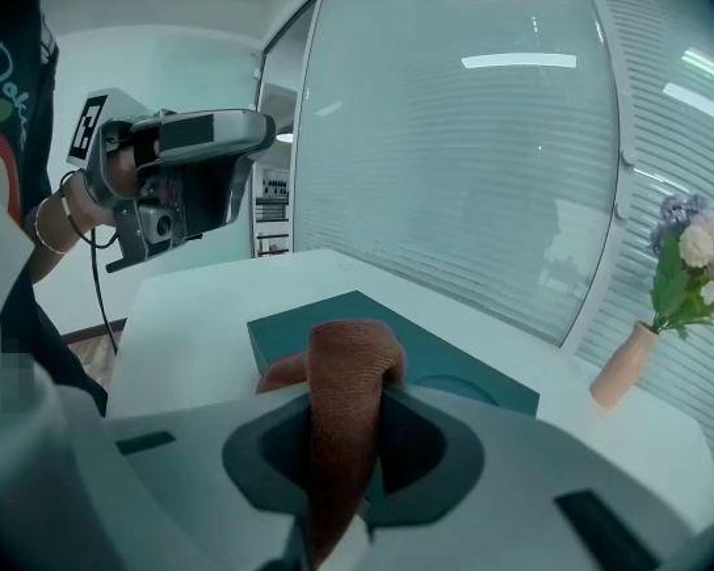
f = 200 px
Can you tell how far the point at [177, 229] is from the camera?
around 147 millimeters
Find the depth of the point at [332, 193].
around 687 millimeters
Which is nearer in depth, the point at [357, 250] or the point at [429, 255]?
the point at [429, 255]
